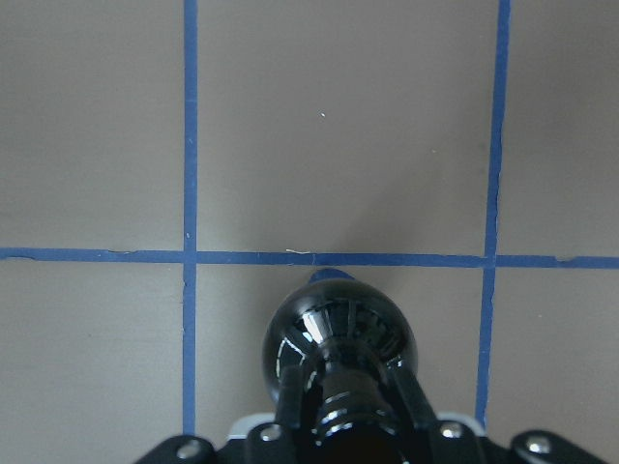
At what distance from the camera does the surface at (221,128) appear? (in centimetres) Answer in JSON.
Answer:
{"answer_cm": 35.0}
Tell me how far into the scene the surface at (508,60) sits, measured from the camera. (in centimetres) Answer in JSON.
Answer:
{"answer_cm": 35.2}
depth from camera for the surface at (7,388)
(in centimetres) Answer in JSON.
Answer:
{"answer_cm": 36.0}
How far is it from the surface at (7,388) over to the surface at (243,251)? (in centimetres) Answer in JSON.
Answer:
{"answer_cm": 22.1}
